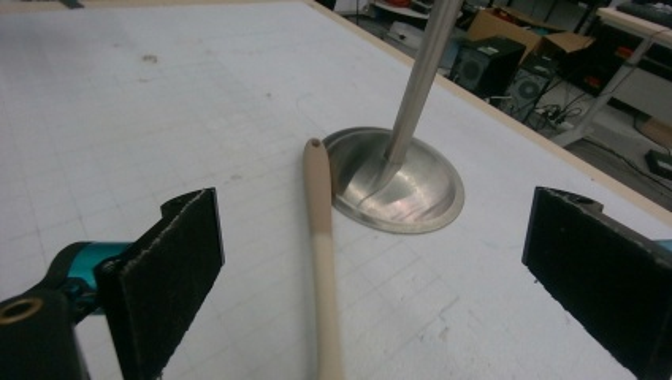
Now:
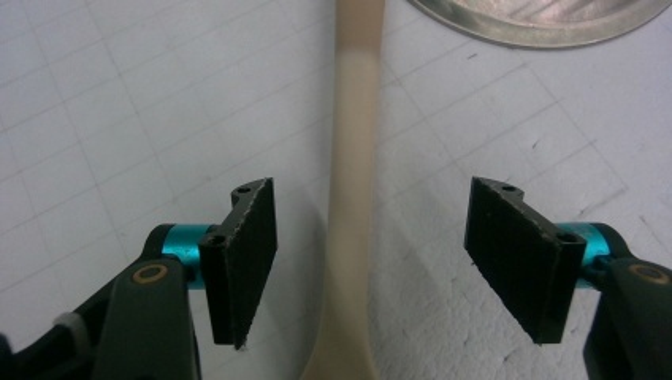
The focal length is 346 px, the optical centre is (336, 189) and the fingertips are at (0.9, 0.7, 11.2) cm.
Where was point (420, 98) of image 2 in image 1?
[353, 258]
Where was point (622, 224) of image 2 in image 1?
[461, 315]
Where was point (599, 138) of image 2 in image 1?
[442, 274]
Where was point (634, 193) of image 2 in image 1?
[463, 299]
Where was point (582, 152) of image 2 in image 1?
[435, 281]
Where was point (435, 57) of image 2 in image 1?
[357, 238]
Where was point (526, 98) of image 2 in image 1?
[405, 256]
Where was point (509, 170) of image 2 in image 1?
[403, 291]
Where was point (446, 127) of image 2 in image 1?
[368, 271]
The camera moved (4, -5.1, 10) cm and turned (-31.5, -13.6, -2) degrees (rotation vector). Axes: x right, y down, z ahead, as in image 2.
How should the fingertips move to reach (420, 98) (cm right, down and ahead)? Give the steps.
In image 1: (353, 258)
Lens distortion: small
With the camera's turn undone = (353, 258) rotated by (31.5, 13.6, 2) degrees = (444, 62)
Disparity in y = 62 - 98 = -36 px
Pixels from centre = 62 - 189 = -127 px
Depth = (focal length * move down - pixels from centre * move ahead) / disparity = (346 * (-5.1) - (-127) * 10) / (-36) = (-1764.6 - (-1270)) / (-36) = -494.6 / (-36) = 13.7 cm
Right of the camera = (x - centre x) * depth / focal length = (420 - 336) * 13.7 / 346 = 3.3 cm
Down from the camera = (y - centre y) * depth / focal length = (98 - 189) * 13.7 / 346 = -3.6 cm
Offset = (right, down, depth) - fingertips = (3.3, -3.6, 13.7) - (0.9, 0.7, 11.2) = (2.4, -4.3, 2.5) cm
Would the fingertips close on that exact spot? no
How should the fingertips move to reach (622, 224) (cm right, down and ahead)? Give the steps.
In image 1: (461, 315)
Lens distortion: small
With the camera's turn undone = (461, 315) rotated by (31.5, 13.6, 2) degrees = (555, 127)
Disparity in y = 127 - 224 = -97 px
Pixels from centre = 127 - 189 = -62 px
Depth = (focal length * move down - pixels from centre * move ahead) / disparity = (346 * (-5.1) - (-62) * 10) / (-97) = (-1764.6 - (-620)) / (-97) = -1144.6 / (-97) = 11.8 cm
Right of the camera = (x - centre x) * depth / focal length = (622 - 336) * 11.8 / 346 = 9.8 cm
Down from the camera = (y - centre y) * depth / focal length = (224 - 189) * 11.8 / 346 = 1.2 cm
Offset = (right, down, depth) - fingertips = (9.8, 1.2, 11.8) - (0.9, 0.7, 11.2) = (8.9, 0.5, 0.6) cm
Would the fingertips close on that exact spot? no
